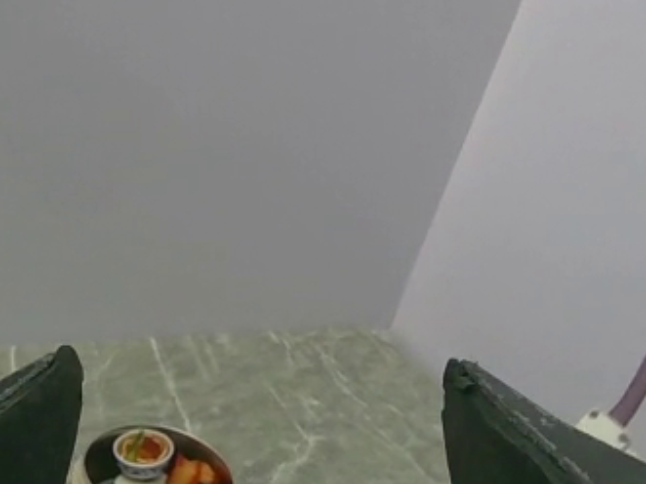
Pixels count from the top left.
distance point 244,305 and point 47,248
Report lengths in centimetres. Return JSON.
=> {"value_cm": 25.7}
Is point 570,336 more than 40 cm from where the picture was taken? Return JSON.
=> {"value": true}
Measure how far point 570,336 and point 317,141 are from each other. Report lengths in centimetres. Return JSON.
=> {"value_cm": 35.8}
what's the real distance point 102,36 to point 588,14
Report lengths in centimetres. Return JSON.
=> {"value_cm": 53.2}
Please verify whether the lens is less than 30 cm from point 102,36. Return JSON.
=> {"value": false}
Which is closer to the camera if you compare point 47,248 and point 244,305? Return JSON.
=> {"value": "point 47,248"}
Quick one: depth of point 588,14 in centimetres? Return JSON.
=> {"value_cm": 86.4}
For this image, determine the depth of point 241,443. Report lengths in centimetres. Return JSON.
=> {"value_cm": 67.9}
